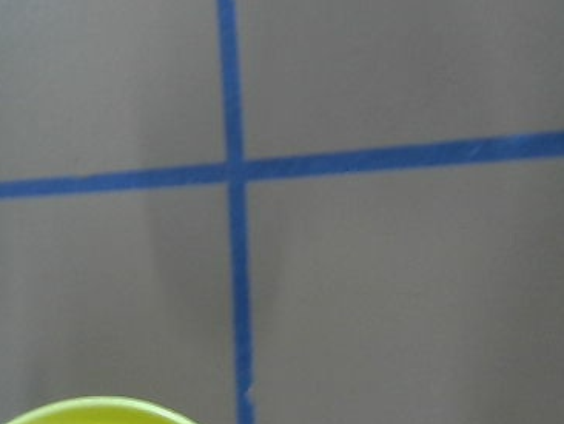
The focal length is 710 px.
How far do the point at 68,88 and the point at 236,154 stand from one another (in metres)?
0.112

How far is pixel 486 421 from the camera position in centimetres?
30.0

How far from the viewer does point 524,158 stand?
290mm

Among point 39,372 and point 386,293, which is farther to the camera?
point 39,372

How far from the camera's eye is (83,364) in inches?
15.13

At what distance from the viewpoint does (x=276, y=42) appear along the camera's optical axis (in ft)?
1.084

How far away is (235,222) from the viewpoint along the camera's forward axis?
1.124 ft

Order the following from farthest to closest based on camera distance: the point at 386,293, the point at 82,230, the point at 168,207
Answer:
the point at 82,230, the point at 168,207, the point at 386,293

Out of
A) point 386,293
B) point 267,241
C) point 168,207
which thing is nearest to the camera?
point 386,293

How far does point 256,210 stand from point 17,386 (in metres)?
0.187

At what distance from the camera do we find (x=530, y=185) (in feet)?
0.949

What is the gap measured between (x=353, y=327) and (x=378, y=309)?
14 millimetres

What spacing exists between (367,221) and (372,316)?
0.042 meters

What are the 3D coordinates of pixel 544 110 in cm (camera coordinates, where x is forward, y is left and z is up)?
(28.6, -10.1, 4.0)

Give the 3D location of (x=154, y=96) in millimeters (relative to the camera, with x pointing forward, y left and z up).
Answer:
(359, 65, 59)

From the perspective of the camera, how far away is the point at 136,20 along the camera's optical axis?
0.362 metres

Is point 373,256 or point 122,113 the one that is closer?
point 373,256

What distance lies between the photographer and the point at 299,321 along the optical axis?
0.332m

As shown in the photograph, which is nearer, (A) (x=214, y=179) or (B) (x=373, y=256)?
(B) (x=373, y=256)

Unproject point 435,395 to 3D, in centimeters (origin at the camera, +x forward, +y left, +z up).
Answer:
(30.8, -6.3, -7.6)

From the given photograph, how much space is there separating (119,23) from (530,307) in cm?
24.0

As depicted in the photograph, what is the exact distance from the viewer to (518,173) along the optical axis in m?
0.291

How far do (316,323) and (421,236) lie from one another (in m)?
0.062
